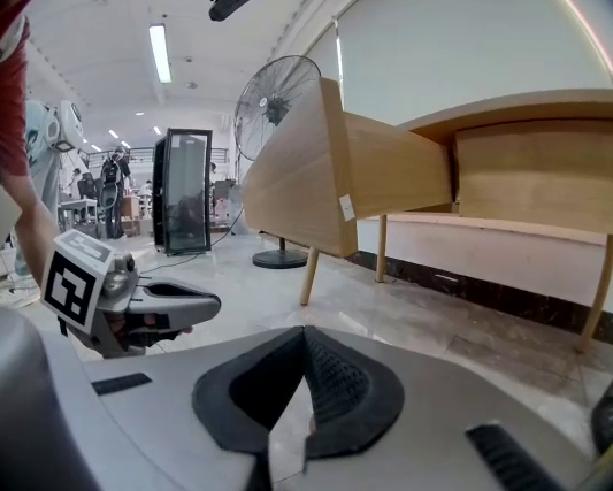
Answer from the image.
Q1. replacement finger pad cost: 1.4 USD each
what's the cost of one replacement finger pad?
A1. 1.4 USD

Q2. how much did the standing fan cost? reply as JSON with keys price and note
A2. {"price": null, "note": "can't tell the fan's price from the photo"}

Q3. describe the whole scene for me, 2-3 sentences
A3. A gripper with black fingers is in the foreground of a bright indoor space with a shiny tiled floor. A light wooden desk with a drawer pulled out is on the right, with a standing fan behind it. On the left, someone in a red top holds a second gripper with a black and white marker on it, and a dark glass-fronted cabinet stands further back.

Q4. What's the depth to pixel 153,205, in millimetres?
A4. Roughly 1318mm.

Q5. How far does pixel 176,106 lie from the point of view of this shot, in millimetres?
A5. Pixel 176,106 sits about 2481mm away.

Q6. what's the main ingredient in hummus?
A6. Chickpeas

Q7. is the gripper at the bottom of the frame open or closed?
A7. It looks closed, with the fingertips meeting at the front.

